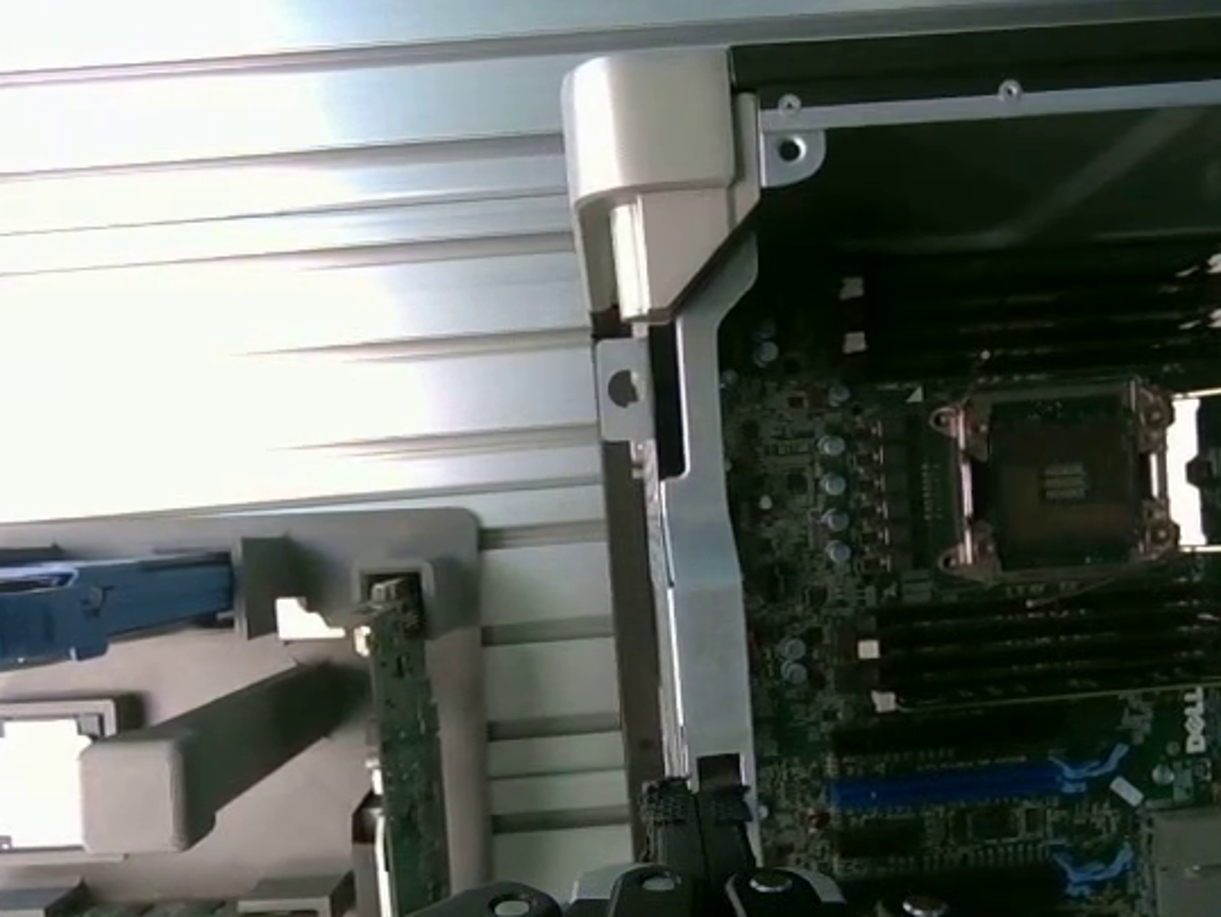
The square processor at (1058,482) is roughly 3 in across.
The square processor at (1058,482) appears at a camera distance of 14 in.
